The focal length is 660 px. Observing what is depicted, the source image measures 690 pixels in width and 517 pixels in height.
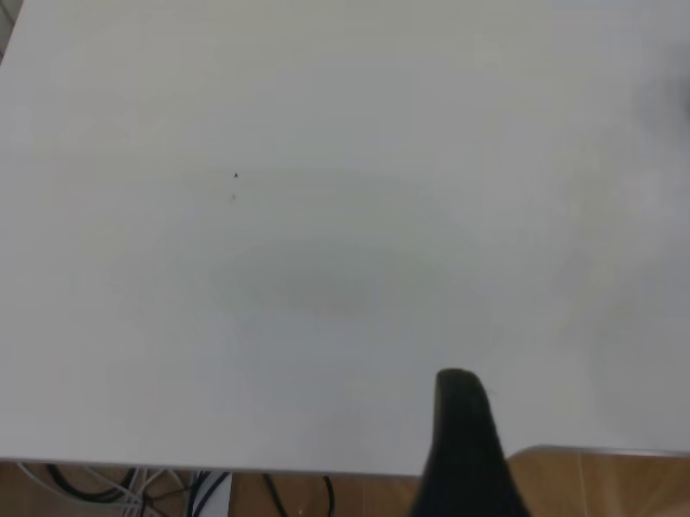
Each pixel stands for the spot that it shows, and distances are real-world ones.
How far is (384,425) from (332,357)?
62 millimetres

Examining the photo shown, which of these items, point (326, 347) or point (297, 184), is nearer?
point (326, 347)

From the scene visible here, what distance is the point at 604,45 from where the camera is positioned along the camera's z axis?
2.063ft

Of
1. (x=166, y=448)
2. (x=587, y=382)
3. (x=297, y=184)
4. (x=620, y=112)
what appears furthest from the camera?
(x=620, y=112)

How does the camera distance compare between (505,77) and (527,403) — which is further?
(505,77)

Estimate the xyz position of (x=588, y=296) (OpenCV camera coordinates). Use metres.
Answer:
(0.182, 0.024, 0.514)

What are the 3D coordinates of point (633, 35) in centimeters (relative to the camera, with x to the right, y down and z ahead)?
(26.8, -22.2, 63.6)

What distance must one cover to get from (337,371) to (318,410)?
0.105 ft

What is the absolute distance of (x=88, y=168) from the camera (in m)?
0.542

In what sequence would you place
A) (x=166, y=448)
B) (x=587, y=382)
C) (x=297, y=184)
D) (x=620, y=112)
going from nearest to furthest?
(x=166, y=448) < (x=587, y=382) < (x=297, y=184) < (x=620, y=112)

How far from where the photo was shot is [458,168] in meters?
0.560

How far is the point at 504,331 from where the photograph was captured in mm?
498

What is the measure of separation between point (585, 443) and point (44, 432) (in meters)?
0.371

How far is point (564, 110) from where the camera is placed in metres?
0.593

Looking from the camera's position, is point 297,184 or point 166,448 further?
point 297,184

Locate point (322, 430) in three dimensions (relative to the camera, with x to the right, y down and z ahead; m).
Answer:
(-0.021, 0.114, 0.460)

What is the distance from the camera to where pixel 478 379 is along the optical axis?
481 millimetres

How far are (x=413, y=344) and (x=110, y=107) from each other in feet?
1.077

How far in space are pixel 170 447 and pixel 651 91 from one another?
51.1 centimetres

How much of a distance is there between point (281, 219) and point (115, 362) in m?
0.165

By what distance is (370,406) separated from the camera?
46.8cm

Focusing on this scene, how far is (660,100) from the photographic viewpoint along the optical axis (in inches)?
23.74

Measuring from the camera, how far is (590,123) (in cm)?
58.8
